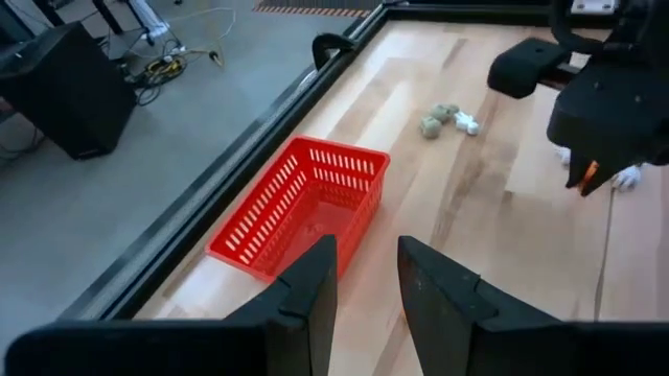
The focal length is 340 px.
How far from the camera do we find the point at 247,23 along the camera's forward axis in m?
2.88

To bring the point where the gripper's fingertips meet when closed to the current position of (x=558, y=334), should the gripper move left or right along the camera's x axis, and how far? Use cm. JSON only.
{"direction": "right", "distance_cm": 1.6}

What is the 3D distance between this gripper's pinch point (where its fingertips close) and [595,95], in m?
0.16

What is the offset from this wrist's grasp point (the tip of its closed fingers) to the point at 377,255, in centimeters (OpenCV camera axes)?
(2.7, 4.1, 20.5)

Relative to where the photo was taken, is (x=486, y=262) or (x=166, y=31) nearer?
(x=486, y=262)

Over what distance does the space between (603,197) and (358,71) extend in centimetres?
35.4

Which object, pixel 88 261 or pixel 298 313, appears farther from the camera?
pixel 88 261

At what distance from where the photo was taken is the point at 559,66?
9.60 inches

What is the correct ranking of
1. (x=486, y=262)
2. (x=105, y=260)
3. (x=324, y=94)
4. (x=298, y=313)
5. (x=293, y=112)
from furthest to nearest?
(x=105, y=260) → (x=324, y=94) → (x=293, y=112) → (x=486, y=262) → (x=298, y=313)

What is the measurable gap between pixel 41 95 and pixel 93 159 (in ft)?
1.43

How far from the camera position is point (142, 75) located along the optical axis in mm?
2593

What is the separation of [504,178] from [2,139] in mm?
3345

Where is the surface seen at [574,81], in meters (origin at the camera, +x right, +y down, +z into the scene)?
(0.134, -0.062, 0.189)

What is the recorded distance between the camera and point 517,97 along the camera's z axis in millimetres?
260

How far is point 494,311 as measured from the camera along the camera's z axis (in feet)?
0.20

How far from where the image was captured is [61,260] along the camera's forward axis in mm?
1588

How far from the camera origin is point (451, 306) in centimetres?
6.7

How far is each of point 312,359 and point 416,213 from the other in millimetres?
287

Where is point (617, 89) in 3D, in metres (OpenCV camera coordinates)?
(0.147, -0.054, 0.176)

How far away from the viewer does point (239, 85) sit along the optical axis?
7.389ft

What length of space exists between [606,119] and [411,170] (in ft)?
0.68

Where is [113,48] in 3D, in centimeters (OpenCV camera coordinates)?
(-194.1, -123.6, 290.3)

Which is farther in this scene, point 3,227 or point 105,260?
point 3,227

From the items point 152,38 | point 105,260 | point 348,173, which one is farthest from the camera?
point 152,38

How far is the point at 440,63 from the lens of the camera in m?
0.49

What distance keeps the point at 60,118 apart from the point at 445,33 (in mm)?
2190

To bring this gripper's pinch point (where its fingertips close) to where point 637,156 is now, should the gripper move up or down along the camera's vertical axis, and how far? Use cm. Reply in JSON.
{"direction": "up", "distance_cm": 3.7}
